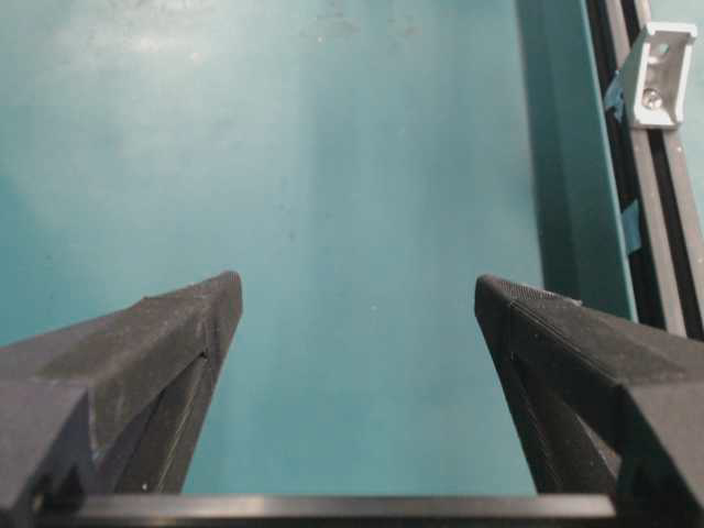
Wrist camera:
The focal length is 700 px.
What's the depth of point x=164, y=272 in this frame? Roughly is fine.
About 271 mm

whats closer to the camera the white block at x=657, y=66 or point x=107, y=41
The white block at x=657, y=66

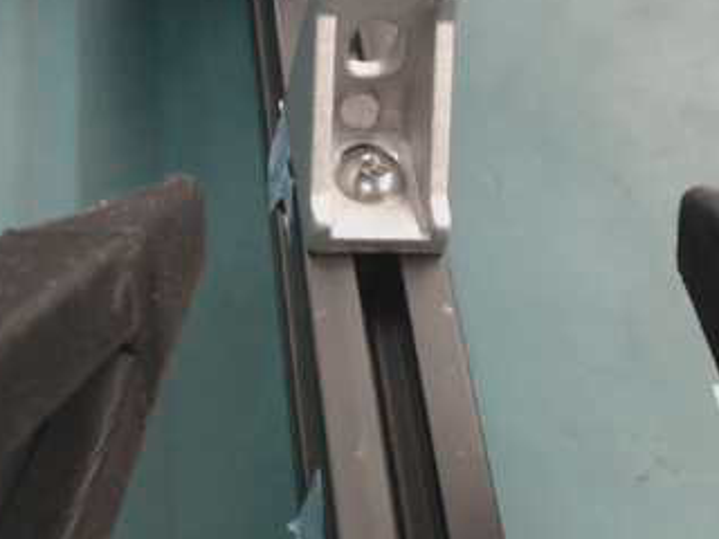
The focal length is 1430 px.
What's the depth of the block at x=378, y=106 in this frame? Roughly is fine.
About 195 mm

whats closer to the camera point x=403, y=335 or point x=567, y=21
Point x=403, y=335

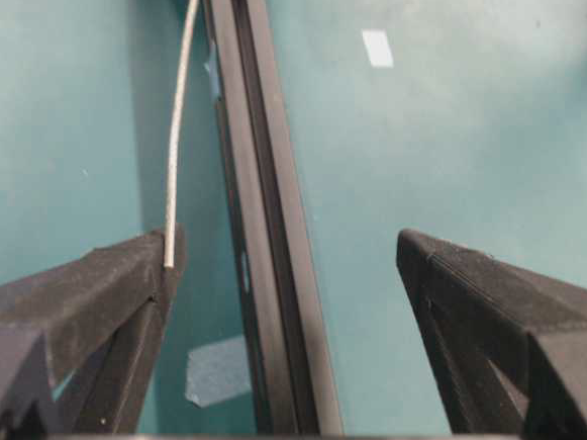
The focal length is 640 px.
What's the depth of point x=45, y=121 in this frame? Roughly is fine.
About 228 mm

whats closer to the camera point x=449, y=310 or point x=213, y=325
Point x=449, y=310

